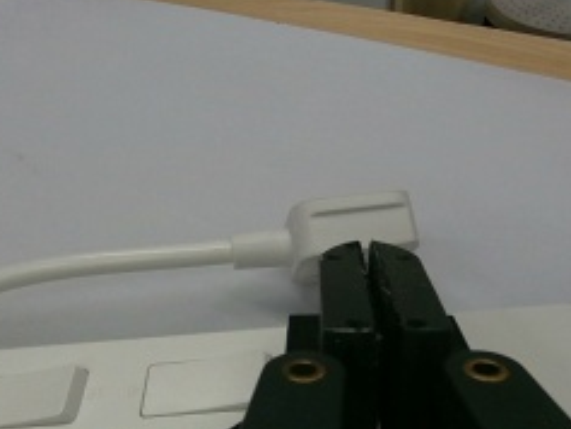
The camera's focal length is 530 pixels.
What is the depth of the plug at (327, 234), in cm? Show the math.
Real size ≈ 5.2 cm
Edge pixels: (235, 264), (409, 209)
Size in the image = √((409 − 235)² + (264 − 209)²) = 182 px
Depth = focal length × real size / size in the image = 530 × 5.2 / 182 = 15.1 cm
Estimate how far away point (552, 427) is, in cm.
5.9
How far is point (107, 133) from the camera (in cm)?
24.5
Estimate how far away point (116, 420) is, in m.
0.114
